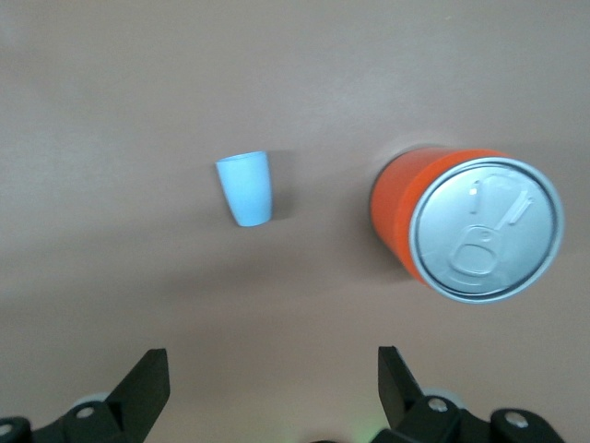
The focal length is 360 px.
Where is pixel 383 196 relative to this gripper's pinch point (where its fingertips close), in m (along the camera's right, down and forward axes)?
(0.134, -0.098, 0.344)

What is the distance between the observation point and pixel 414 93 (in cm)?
54.4

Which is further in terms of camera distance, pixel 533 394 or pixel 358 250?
pixel 533 394

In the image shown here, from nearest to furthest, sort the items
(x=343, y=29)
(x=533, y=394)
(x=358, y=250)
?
(x=343, y=29)
(x=358, y=250)
(x=533, y=394)

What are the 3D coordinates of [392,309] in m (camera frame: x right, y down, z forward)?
(0.167, 0.152, 0.626)

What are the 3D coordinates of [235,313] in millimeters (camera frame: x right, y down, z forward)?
(-111, 162, 639)

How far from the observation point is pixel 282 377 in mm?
664

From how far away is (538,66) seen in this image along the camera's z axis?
0.528 meters

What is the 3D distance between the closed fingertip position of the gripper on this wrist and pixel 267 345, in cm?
51.6

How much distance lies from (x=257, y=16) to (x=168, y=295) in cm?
48.4

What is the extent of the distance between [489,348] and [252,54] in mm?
640

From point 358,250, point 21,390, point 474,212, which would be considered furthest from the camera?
point 21,390

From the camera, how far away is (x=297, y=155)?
0.574 metres

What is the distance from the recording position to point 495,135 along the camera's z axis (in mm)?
552

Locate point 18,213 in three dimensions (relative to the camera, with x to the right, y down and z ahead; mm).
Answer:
(-485, -16, 615)

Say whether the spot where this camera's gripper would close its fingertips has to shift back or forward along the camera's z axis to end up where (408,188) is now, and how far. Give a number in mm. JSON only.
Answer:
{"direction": "forward", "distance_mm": 258}

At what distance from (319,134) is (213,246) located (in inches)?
10.22

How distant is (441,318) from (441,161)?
1.084 ft

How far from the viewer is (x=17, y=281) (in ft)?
2.111

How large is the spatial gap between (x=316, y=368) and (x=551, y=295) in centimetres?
42.9

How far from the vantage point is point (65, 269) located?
0.634 m

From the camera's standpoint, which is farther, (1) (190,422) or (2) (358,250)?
(1) (190,422)

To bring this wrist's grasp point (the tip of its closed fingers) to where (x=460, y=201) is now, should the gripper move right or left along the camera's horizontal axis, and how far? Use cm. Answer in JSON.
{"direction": "right", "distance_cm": 19.2}

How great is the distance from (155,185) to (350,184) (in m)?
0.324

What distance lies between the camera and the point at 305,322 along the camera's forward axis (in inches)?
25.09

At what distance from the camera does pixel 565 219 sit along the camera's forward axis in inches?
22.71

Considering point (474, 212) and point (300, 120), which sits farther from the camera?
point (300, 120)
